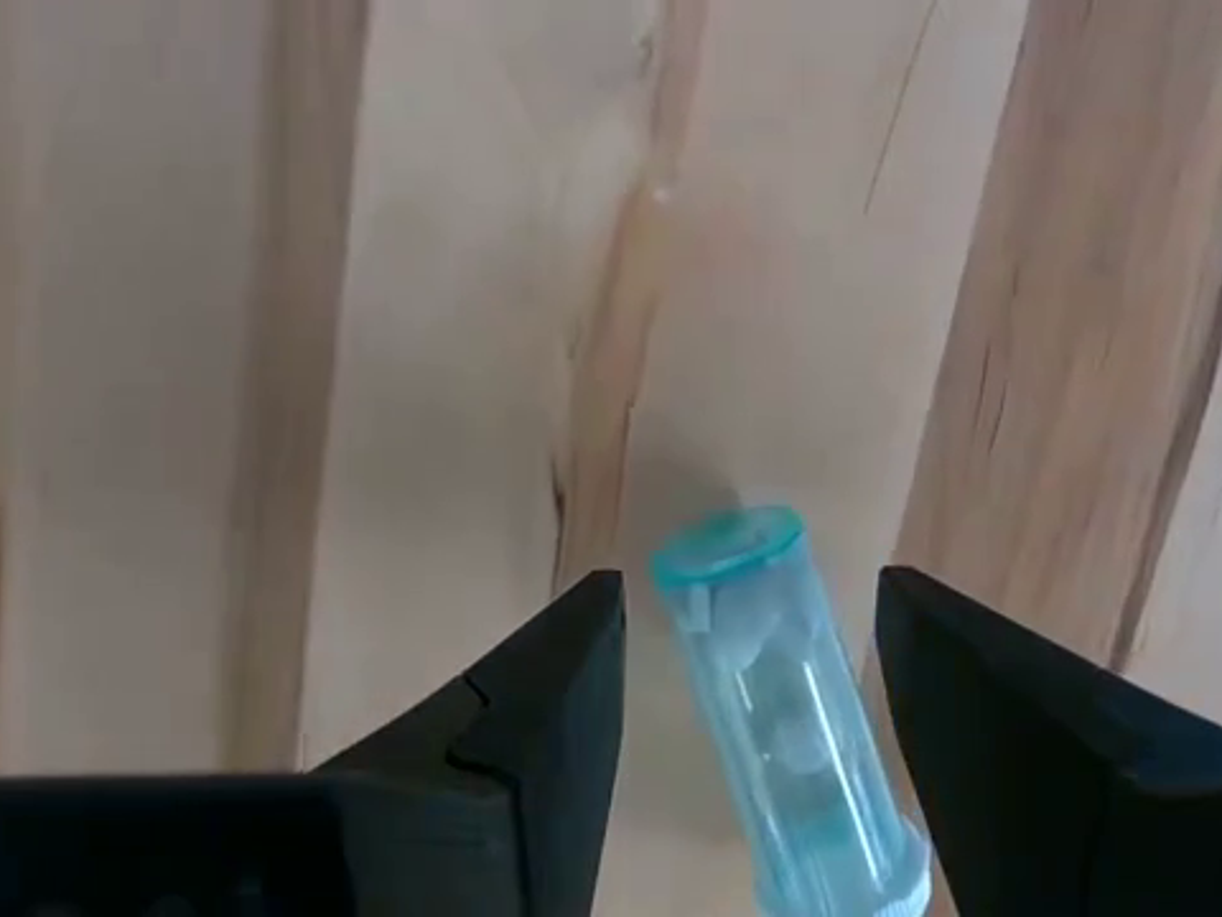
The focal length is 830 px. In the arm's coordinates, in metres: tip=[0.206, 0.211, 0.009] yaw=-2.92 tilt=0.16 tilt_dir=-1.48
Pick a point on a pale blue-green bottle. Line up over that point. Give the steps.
Pale blue-green bottle: pixel (780, 714)
Going straight down, the gripper lands at: (757, 576)
Gap right in the picture ≈ 0.004 m
Gap up in the picture ≈ -0.021 m
Picture right, in the arm's axes = (cos(yaw), sin(yaw)) = (cos(-2.92), sin(-2.92)) = (-0.976, -0.220)
Picture up, in the arm's axes = (-sin(yaw), cos(yaw)) = (0.220, -0.976)
Move = gap right × picture right + gap up × picture up = 0.004 × (-0.976, -0.220) + (-0.021) × (0.220, -0.976) = (-0.009, 0.020) m
Goal = tip + move = (0.206, 0.211) + (-0.009, 0.020) = (0.197, 0.231) m
Distance to move = √((-0.009)² + 0.020²) = 0.022 m
Lined up already (within 0.02 m)? 0.022 ≥ 0.02, so no
